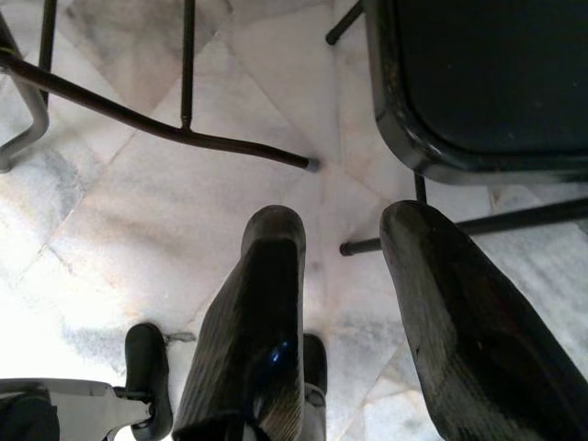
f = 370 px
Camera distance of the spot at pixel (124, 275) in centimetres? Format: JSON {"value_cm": 68.1}
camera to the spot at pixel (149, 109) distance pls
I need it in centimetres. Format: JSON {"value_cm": 73.4}
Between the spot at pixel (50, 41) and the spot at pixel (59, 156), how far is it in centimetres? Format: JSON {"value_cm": 21.4}
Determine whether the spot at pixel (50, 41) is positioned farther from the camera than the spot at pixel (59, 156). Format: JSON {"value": false}
